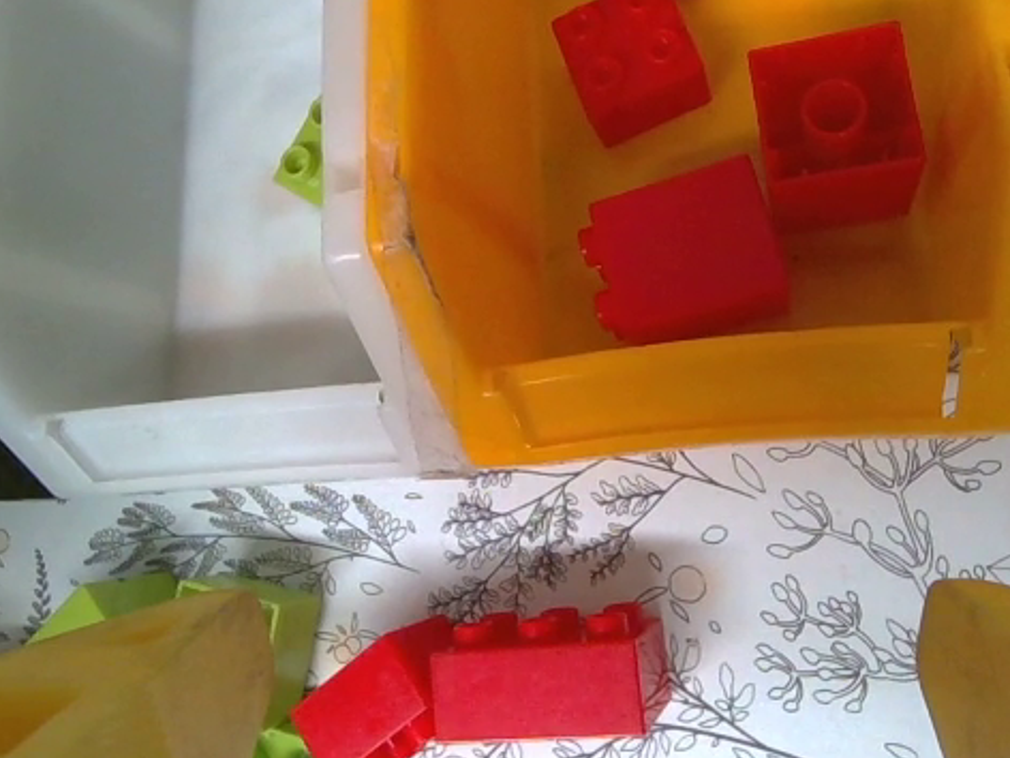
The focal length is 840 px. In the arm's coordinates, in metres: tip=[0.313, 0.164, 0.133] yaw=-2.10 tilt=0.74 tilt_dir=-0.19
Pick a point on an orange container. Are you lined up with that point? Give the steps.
Orange container: at (750, 392)
Where the gripper would land if lowered vertically: (729, 565)
Gap right in the picture ≈ 0.011 m
Gap up in the picture ≈ 0.037 m
Picture right, in the arm's axes = (cos(yaw), sin(yaw)) = (cos(-2.10), sin(-2.10)) = (-0.505, -0.863)
Picture up, in the arm's axes = (-sin(yaw), cos(yaw)) = (0.863, -0.505)
Move = gap right × picture right + gap up × picture up = 0.011 × (-0.505, -0.863) + 0.037 × (0.863, -0.505) = (0.026, -0.028) m
Goal = tip + move = (0.313, 0.164) + (0.026, -0.028) = (0.339, 0.136) m
Length of the move = √(0.026² + (-0.028)²) = 0.038 m
Lined up (within 0.02 m)? 0.038 ≥ 0.02, so no
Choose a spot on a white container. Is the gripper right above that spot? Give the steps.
White container: at (129, 414)
Where the gripper would land if lowered vertically: (729, 565)
Gap right in the picture ≈ -0.139 m
Gap up in the picture ≈ 0.038 m
Picture right, in the arm's axes = (cos(yaw), sin(yaw)) = (cos(-2.10), sin(-2.10)) = (-0.505, -0.863)
Picture up, in the arm's axes = (-sin(yaw), cos(yaw)) = (0.863, -0.505)
Move = gap right × picture right + gap up × picture up = -0.139 × (-0.505, -0.863) + 0.038 × (0.863, -0.505) = (0.103, 0.101) m
Goal = tip + move = (0.313, 0.164) + (0.103, 0.101) = (0.416, 0.265) m
Length of the move = √(0.103² + 0.101²) = 0.144 m
Lined up (within 0.02 m)? 0.144 ≥ 0.02, so no
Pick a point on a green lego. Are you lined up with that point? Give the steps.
Green lego: at (300, 153)
Where the gripper would land if lowered vertically: (729, 565)
Gap right in the picture ≈ -0.110 m
Gap up in the picture ≈ 0.112 m
Picture right, in the arm's axes = (cos(yaw), sin(yaw)) = (cos(-2.10), sin(-2.10)) = (-0.505, -0.863)
Picture up, in the arm's axes = (-sin(yaw), cos(yaw)) = (0.863, -0.505)
Move = gap right × picture right + gap up × picture up = -0.110 × (-0.505, -0.863) + 0.112 × (0.863, -0.505) = (0.152, 0.038) m
Goal = tip + move = (0.313, 0.164) + (0.152, 0.038) = (0.465, 0.202) m
Length of the move = √(0.152² + 0.038²) = 0.157 m
Lined up (within 0.02 m)? 0.157 ≥ 0.02, so no
